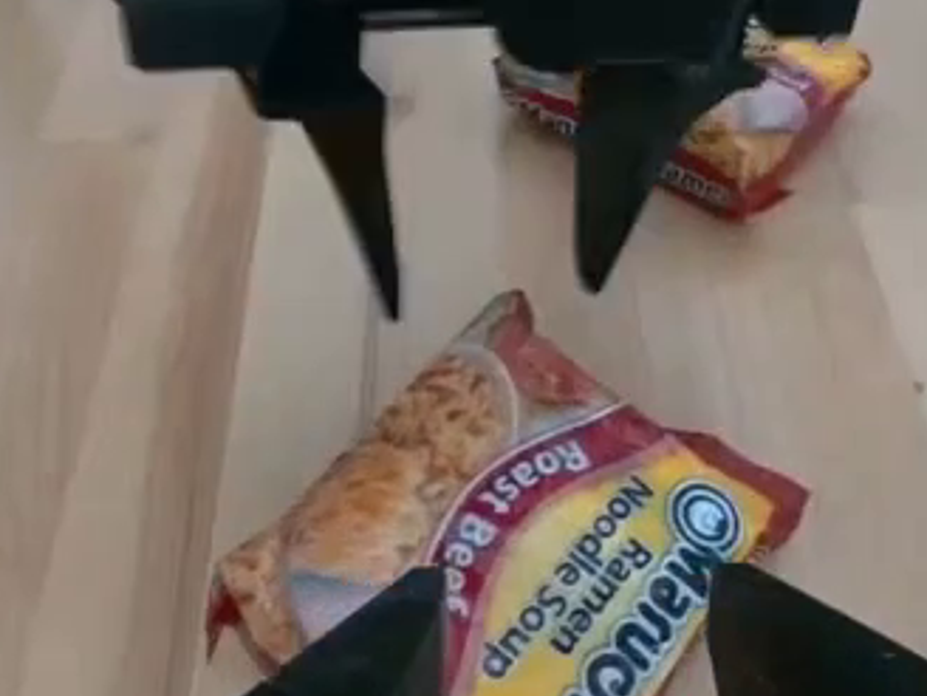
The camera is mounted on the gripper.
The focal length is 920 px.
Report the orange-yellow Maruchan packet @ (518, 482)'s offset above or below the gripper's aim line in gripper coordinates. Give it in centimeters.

3.6 centimeters down

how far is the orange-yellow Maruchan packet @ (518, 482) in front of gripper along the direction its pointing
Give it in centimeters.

Roughly 12.2 centimeters

